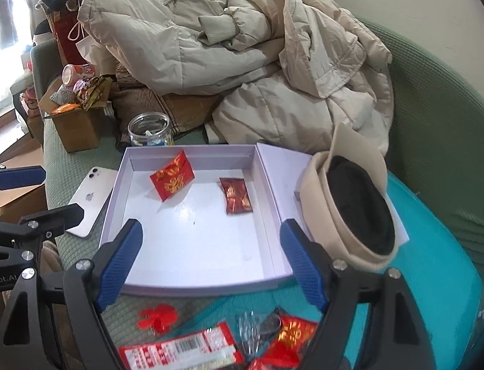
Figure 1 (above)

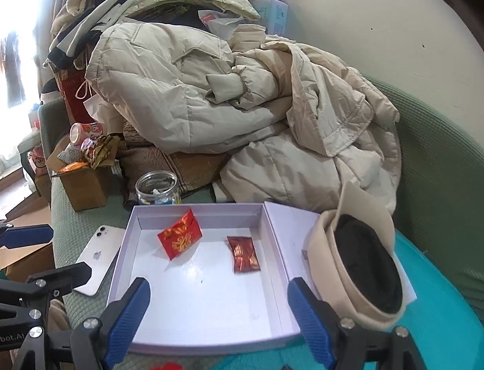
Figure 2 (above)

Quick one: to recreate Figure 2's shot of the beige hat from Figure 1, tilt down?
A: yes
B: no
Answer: B: no
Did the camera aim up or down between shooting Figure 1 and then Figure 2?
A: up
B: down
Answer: A: up
